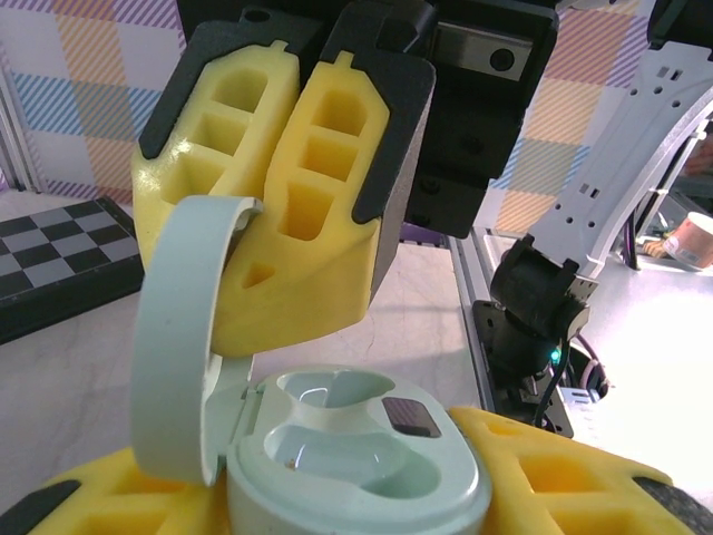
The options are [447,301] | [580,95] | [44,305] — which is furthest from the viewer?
[580,95]

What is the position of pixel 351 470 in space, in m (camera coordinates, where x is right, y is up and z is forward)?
(0.000, -0.031, 0.067)

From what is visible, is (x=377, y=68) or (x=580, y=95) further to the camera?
(x=580, y=95)

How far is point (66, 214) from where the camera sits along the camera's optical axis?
57.6 cm

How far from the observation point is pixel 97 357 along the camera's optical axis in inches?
17.44

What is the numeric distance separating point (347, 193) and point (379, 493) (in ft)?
0.17

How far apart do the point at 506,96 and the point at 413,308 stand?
456mm

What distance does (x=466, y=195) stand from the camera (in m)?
0.14

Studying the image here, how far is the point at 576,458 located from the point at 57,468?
0.41 m

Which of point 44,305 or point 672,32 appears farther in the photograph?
point 44,305

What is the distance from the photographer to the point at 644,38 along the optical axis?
0.58 m

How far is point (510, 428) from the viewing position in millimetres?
80

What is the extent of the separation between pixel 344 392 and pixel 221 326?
3.5 centimetres

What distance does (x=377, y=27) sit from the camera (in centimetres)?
9.6

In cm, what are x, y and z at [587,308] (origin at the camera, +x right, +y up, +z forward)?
(21.8, -3.6, 39.8)

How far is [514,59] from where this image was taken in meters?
0.11

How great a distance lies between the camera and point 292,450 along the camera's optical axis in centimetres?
6.9
